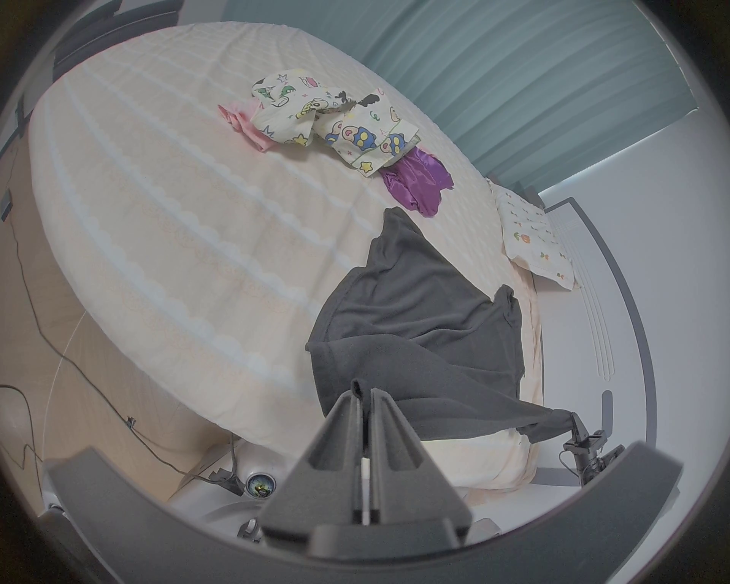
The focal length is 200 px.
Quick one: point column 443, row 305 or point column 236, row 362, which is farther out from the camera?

Point column 443, row 305

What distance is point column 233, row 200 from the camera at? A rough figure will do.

19 cm

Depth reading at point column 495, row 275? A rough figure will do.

54 cm

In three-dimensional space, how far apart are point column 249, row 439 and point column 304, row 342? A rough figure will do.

11 cm

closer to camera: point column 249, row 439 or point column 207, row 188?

Point column 249, row 439

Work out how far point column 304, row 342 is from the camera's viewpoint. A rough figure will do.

19 cm

